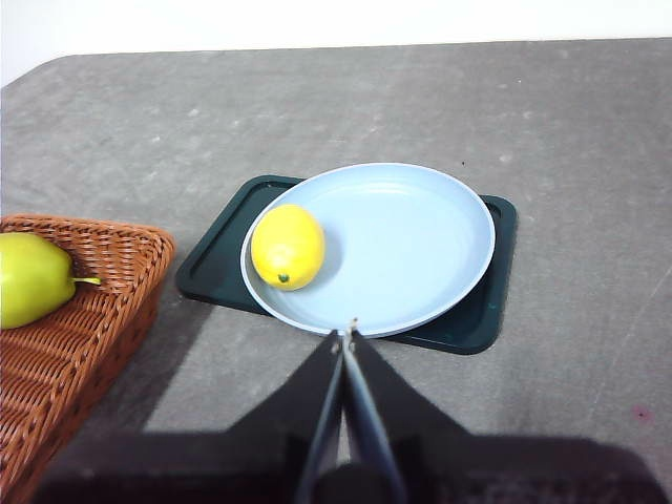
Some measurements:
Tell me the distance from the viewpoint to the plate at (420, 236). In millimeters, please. 390 mm
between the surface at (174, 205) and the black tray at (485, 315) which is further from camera the surface at (174, 205)
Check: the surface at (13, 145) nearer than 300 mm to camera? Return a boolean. false
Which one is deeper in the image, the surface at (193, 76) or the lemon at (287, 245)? the surface at (193, 76)
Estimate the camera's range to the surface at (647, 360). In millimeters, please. 297 mm
